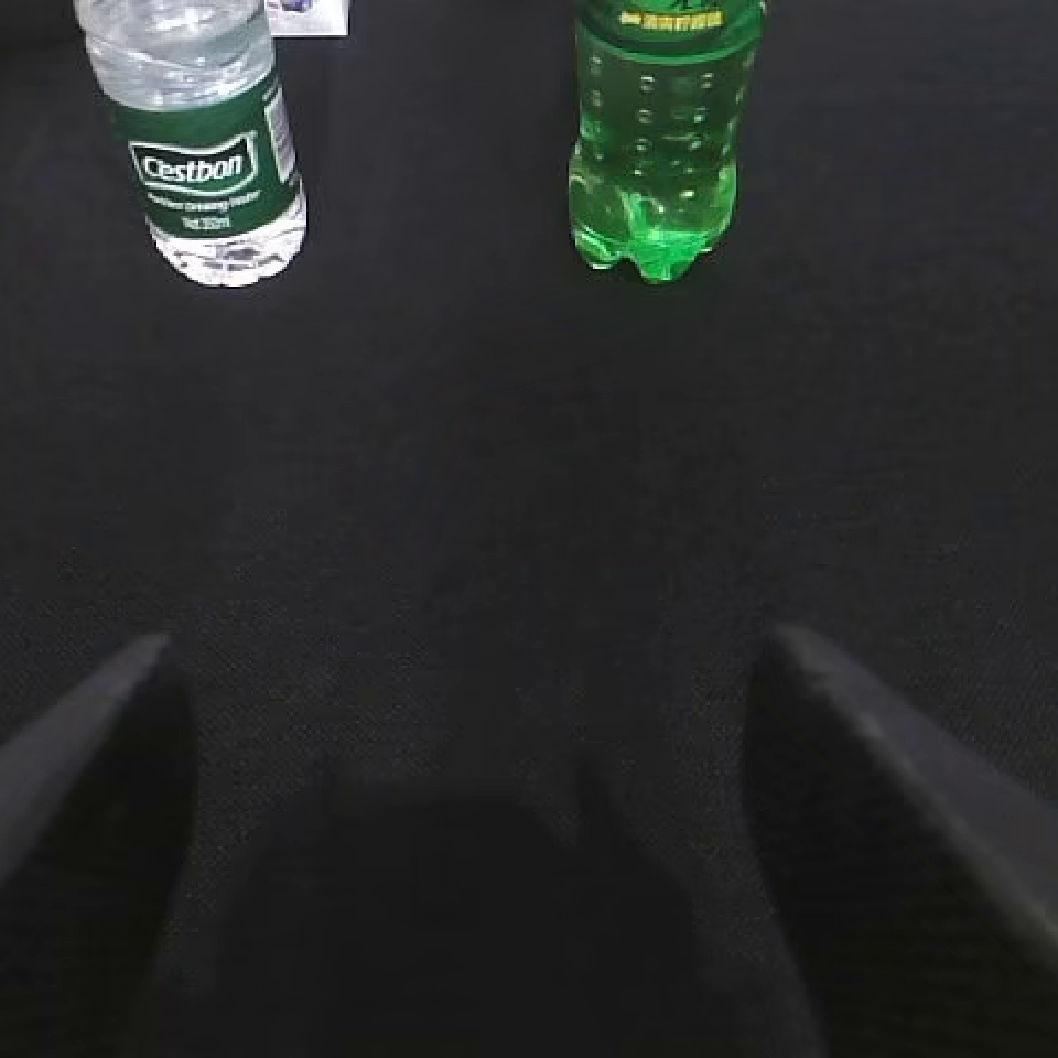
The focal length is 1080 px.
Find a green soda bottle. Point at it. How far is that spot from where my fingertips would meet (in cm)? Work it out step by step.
Where the fingertips would meet: at (475, 715), depth ≈ 12.1 cm
Green soda bottle: at (664, 65), depth ≈ 32.3 cm
Forward = object depth − fingertip depth = 32.3 − 12.1 = 20.2 cm
Right of the fingertips ≈ 5.4 cm
Down from the fingertips ≈ -15.2 cm
Distance = √(forward² + right² + down²) = √(20.2² + 5.4² + (-15.2)²) = 25.9 cm
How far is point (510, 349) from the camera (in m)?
0.373
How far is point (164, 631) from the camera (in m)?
0.315
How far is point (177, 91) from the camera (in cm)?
34.5
